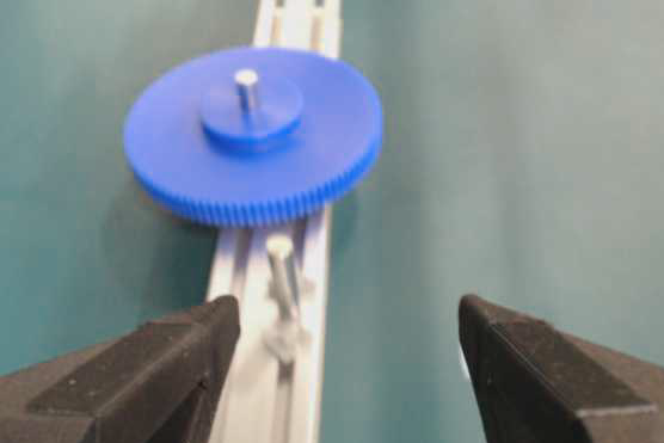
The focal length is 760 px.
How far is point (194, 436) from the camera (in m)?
0.14
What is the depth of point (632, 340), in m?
0.41
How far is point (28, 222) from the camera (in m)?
0.48
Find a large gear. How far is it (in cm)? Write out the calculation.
Pixel: (229, 160)
Opposite edges: (124, 137), (381, 137)
Apparent span = 381 - 124 = 257 px
Physical span ≈ 15.1 cm
Distance = focal length · physical span / apparent span = 760 · 15.1 / 257 = 44.7 cm
